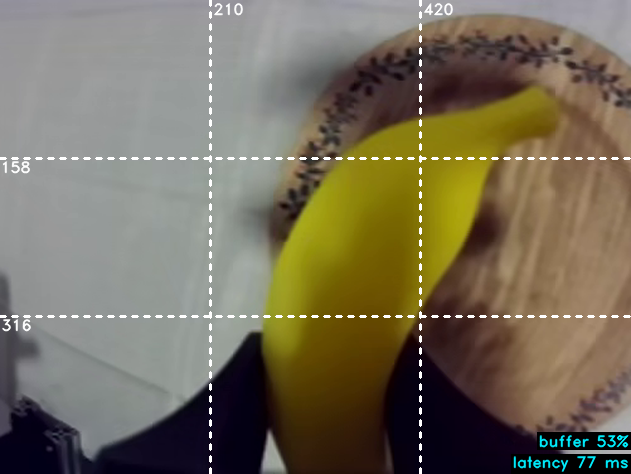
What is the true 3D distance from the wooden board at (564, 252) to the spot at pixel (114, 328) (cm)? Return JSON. {"result_cm": 38.1}
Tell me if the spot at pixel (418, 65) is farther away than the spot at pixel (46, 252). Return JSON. {"result": false}
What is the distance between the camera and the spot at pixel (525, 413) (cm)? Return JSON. {"result_cm": 30.9}
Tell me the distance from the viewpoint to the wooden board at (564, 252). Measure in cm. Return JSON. {"result_cm": 29.7}
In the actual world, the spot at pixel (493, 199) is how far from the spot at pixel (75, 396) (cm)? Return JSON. {"result_cm": 44.2}
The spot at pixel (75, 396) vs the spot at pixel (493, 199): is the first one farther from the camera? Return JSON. {"result": true}
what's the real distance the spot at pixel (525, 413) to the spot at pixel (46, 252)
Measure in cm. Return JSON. {"result_cm": 45.8}
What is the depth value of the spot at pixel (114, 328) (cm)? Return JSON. {"result_cm": 42.2}
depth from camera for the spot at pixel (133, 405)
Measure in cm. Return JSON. {"result_cm": 42.5}
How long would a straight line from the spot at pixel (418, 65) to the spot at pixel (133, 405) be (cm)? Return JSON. {"result_cm": 38.5}
